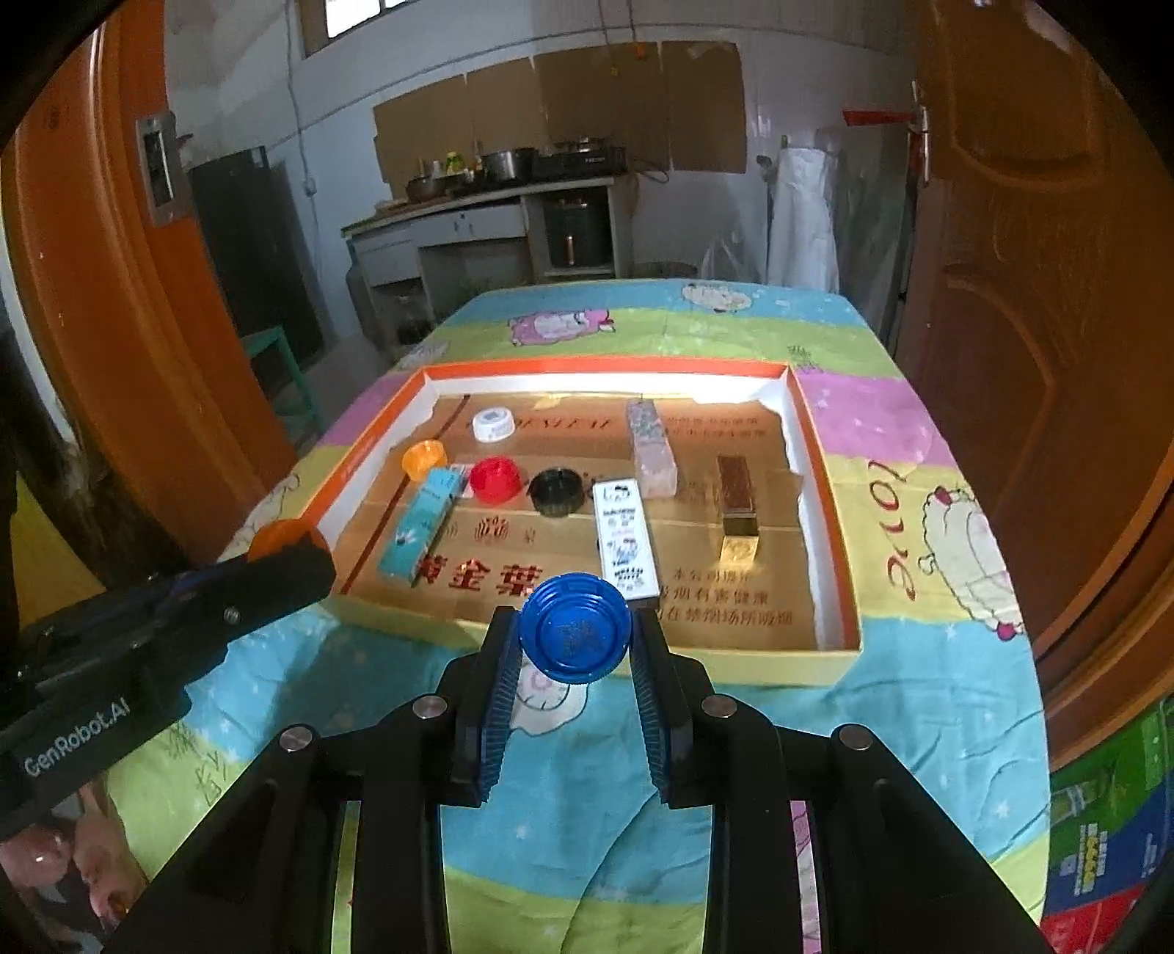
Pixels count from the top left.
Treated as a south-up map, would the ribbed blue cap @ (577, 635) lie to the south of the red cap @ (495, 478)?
No
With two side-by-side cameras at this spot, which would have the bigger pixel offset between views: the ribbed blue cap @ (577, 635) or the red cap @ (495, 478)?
The ribbed blue cap
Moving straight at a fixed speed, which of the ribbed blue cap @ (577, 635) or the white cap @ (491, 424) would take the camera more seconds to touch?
The white cap
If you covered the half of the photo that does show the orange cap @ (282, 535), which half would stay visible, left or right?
Right
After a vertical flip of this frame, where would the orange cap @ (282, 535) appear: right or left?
Left
